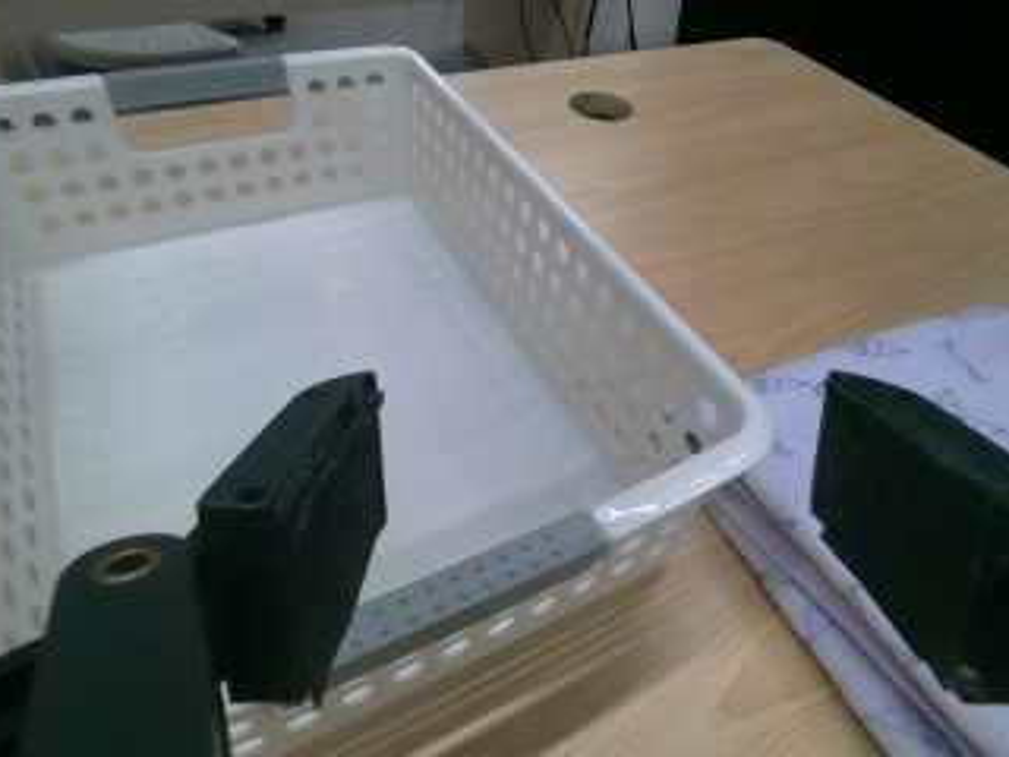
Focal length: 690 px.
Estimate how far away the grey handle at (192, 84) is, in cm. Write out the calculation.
True size: about 7.6 cm
Edge pixels: (113, 93), (285, 75)
Apparent size = sqrt((285 - 113)^2 + (93 - 75)^2) = 173 px
Depth = focal length * true size / apparent size = 690 * 7.6 / 173 = 30.3 cm
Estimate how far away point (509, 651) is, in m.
0.224
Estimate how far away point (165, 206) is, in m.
0.340
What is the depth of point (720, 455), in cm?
18.2
